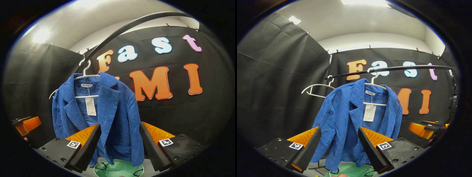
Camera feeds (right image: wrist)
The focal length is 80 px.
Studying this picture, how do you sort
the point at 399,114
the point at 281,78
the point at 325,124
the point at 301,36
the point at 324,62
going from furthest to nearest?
the point at 324,62, the point at 301,36, the point at 281,78, the point at 399,114, the point at 325,124

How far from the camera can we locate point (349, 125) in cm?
27.0

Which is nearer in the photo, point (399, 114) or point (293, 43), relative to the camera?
point (399, 114)

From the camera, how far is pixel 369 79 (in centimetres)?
89.1

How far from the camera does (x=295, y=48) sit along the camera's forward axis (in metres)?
0.542

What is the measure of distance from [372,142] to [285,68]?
0.776 m

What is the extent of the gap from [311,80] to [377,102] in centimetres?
77.7

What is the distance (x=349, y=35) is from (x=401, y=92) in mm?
2552

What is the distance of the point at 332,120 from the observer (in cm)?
26.1

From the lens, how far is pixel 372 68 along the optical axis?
378 mm

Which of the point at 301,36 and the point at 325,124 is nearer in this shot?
the point at 325,124

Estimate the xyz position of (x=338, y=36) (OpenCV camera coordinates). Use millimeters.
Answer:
(-478, -2132, 2200)

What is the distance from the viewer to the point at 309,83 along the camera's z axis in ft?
2.541

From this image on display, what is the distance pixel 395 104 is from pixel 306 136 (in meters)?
0.349

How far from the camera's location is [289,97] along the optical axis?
0.507 metres

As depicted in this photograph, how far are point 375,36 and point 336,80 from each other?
6.356ft

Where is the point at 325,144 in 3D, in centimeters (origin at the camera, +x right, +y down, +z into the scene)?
(-9.9, 24.4, 21.3)

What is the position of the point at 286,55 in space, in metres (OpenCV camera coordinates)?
(-0.598, -0.356, 0.442)

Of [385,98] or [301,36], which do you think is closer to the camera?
[385,98]

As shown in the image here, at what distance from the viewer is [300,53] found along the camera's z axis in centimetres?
62.2

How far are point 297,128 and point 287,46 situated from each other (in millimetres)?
933

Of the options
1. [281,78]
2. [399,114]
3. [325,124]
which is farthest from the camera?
[281,78]

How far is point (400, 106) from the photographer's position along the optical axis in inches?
12.86
